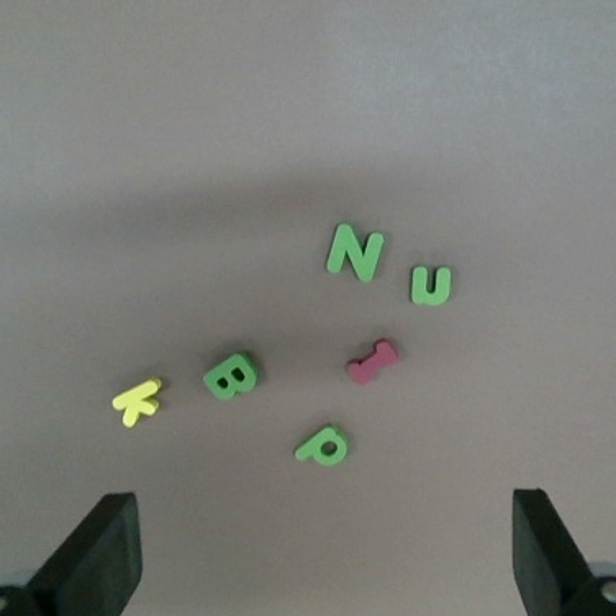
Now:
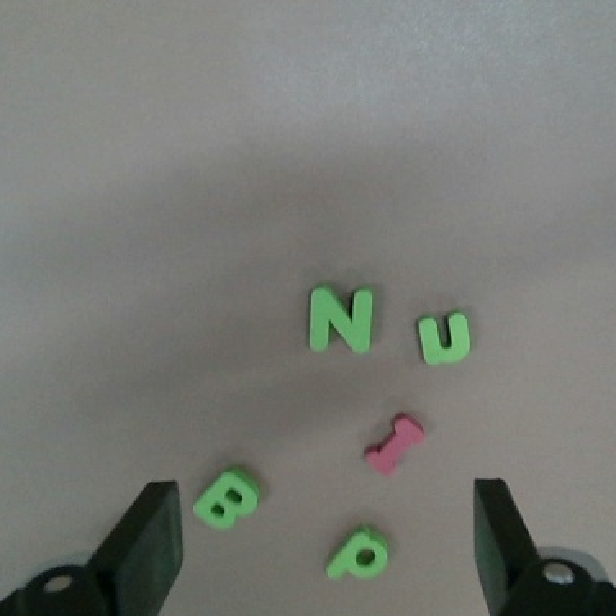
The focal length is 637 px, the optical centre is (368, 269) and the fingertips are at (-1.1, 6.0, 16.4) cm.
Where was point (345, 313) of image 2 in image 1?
[360, 248]
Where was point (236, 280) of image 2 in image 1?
[281, 205]
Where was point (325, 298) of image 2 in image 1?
[347, 233]
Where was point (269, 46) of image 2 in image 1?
[350, 34]
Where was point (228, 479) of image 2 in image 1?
[237, 359]
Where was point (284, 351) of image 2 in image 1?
[304, 268]
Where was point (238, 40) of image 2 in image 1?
[328, 23]
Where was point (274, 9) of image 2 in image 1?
[361, 6]
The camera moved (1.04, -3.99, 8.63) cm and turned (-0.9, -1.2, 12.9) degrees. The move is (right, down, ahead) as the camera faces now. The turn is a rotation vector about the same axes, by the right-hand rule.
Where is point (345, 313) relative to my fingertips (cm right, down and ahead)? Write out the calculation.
In image 1: (360, 248)
Lens distortion: small
With the camera's turn undone = (360, 248) rotated by (0.9, 1.2, -12.9) degrees = (368, 239)
Disparity in y = 239 - 313 = -74 px
Pixels from centre = 239 - 269 = -30 px
Depth = (focal length * move down - pixels from centre * move ahead) / disparity = (637 * (-3.99) - (-30) * 8.63) / (-74) = (-2541.63 - (-258.9)) / (-74) = -2282.73 / (-74) = 30.8 cm
Right of the camera = (x - centre x) * depth / focal length = (345 - 368) * 30.8 / 637 = -1.1 cm
Down from the camera = (y - centre y) * depth / focal length = (313 - 269) * 30.8 / 637 = 2.1 cm
From the fingertips = (right, down, depth) - fingertips = (-1.1, 2.1, 30.8) - (-1.1, 6.0, 16.4) = (0.0, -3.9, 14.4) cm
Would closing now pinch that exact spot? no
